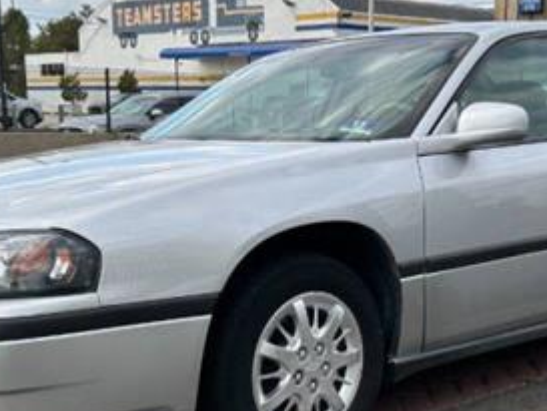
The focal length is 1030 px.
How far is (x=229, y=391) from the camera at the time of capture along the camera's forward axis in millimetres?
3169

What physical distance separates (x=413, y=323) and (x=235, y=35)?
54764 millimetres

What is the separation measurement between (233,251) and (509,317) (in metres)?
1.41

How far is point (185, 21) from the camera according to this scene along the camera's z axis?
6091 cm

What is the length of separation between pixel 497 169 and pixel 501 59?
0.57 m

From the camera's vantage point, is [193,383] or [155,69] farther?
[155,69]

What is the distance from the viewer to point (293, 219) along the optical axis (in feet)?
10.9

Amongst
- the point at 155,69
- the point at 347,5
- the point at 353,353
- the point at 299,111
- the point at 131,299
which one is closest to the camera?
the point at 131,299

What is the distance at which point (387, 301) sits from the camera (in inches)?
144

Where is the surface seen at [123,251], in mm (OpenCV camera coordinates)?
(-428, 134, 2978)

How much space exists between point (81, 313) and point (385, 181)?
1220 mm

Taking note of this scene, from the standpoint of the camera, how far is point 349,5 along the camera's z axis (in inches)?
2053

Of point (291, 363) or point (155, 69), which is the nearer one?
point (291, 363)

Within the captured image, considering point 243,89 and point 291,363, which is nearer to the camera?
point 291,363

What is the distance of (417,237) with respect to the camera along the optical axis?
3643 mm

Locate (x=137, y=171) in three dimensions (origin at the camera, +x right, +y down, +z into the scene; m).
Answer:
(-0.44, -0.11, 3.38)

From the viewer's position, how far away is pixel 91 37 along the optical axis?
68.6 metres

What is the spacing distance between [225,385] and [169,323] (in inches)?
11.5

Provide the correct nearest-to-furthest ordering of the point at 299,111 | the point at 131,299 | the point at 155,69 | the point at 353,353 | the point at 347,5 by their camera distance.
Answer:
the point at 131,299 → the point at 353,353 → the point at 299,111 → the point at 347,5 → the point at 155,69

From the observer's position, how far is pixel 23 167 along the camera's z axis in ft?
12.1

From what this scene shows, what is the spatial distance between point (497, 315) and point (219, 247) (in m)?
1.38

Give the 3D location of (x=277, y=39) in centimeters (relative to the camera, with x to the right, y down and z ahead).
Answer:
(25, -854, 5452)

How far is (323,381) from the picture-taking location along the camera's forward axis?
3435mm
